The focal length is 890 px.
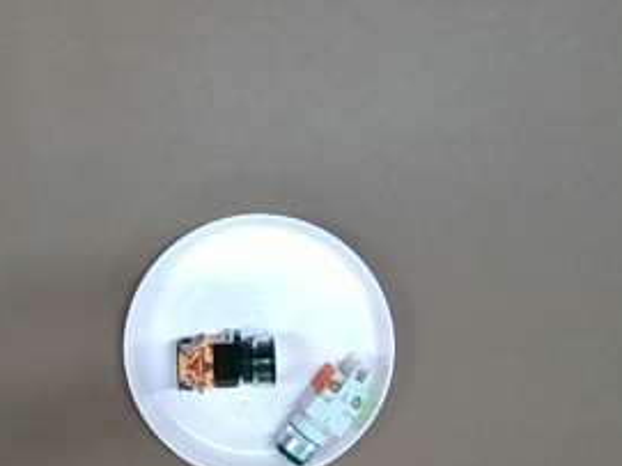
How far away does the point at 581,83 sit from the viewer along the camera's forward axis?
642mm

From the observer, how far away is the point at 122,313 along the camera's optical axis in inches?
24.18

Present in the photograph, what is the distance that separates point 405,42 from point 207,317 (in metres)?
0.234

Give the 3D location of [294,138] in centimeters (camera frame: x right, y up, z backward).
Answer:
(-1.3, 6.5, -62.1)

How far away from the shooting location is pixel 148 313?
0.609 metres

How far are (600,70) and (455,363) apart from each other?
0.741ft

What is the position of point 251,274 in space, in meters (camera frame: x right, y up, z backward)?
(-0.043, -0.029, -0.619)

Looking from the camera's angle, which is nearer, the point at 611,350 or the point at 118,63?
the point at 118,63

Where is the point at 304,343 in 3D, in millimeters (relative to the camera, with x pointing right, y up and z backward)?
(-6, -77, -627)

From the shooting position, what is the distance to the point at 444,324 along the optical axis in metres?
0.640

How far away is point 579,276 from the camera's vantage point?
2.130ft

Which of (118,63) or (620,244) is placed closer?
(118,63)

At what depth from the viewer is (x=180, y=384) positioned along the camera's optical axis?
23.38 inches

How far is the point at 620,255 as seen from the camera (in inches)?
25.66

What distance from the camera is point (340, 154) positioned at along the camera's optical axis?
2.052 ft

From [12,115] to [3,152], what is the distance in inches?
1.04

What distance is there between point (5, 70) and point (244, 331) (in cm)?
24.7

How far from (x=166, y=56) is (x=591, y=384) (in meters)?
0.375

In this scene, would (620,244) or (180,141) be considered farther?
(620,244)

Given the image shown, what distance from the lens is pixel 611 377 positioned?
0.656m

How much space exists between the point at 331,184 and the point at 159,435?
210 millimetres
